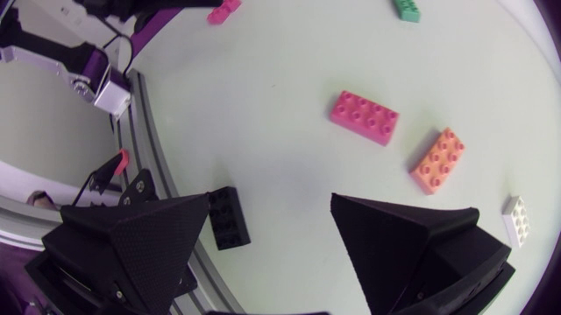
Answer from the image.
Looking through the camera, the surface at (310, 59) is about 232 mm away.
Seen from the camera, the surface at (331, 83) lies at a depth of 214 mm.
Relative to the camera, the surface at (320, 230) sits at a depth of 175 mm.
Given the surface at (266, 42) and the surface at (143, 39), the farther one from the lens is the surface at (143, 39).
The z-distance from the camera to the surface at (291, 121) is 216 mm.
Measured from the camera, the surface at (216, 222) is 190 mm away.
